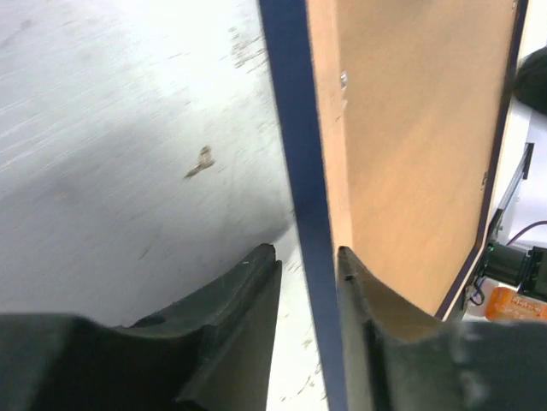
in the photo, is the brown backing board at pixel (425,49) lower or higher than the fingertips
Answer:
higher
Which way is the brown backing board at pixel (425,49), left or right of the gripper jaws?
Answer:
right
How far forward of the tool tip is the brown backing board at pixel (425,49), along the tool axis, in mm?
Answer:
128
